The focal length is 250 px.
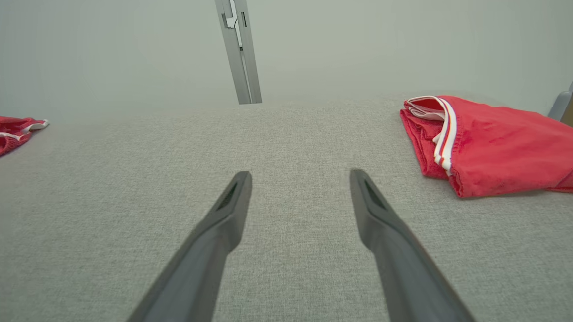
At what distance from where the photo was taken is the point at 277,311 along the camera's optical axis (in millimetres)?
169

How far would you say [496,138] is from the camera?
260 millimetres

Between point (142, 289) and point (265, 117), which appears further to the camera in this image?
point (265, 117)

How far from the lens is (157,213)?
243 mm

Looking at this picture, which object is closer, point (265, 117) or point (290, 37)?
point (265, 117)

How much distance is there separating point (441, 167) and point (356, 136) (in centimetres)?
11.1

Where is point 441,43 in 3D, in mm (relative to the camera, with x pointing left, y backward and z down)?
(-422, -650, -321)

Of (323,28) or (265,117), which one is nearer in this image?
(265,117)

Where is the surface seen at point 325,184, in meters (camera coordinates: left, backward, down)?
(-0.040, -0.253, 0.025)

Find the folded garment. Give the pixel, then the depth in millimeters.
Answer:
[496,146], 253 millimeters

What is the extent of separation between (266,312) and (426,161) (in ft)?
0.690

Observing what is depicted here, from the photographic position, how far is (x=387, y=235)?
2.95 inches

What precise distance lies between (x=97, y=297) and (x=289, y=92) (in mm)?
670

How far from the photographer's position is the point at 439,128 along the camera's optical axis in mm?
294

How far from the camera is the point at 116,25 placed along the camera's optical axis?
67.2 centimetres

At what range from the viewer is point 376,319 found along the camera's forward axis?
16.0cm

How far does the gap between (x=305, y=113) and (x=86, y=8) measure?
71.7 cm

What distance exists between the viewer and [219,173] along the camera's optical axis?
0.918ft
